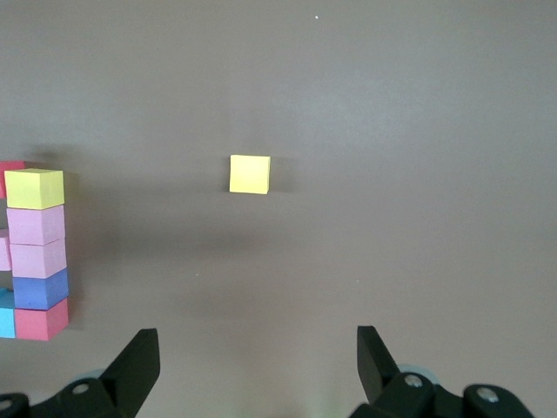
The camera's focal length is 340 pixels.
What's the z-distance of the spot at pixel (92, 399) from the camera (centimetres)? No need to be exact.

10 centimetres

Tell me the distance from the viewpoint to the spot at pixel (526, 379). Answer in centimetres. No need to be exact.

66 centimetres

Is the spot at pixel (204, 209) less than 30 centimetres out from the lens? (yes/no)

no

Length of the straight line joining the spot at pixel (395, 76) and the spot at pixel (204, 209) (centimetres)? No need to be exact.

41 centimetres

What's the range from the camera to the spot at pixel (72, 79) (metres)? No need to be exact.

0.58 metres

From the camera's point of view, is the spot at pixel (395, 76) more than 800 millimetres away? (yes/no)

no

